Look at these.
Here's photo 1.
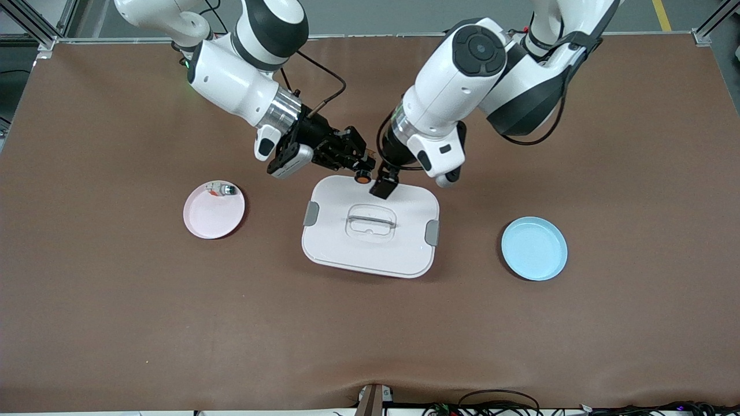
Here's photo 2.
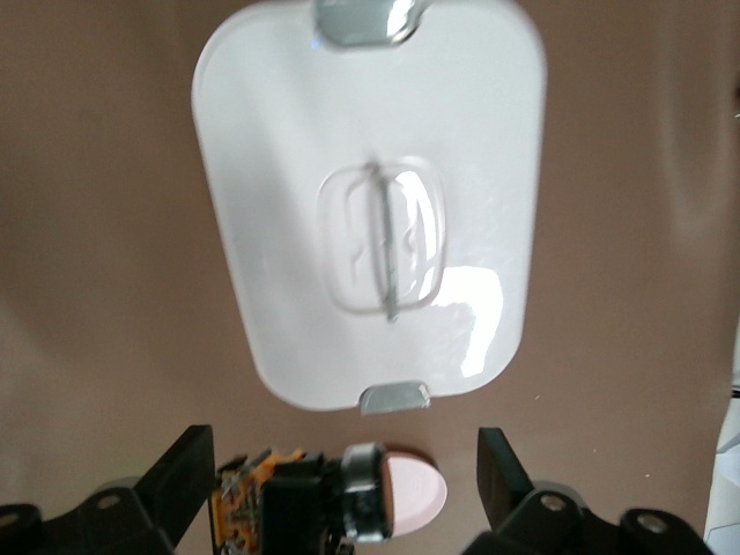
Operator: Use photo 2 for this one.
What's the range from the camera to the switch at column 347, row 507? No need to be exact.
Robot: 195mm
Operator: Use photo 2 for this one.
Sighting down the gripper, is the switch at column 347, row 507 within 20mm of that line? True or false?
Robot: false
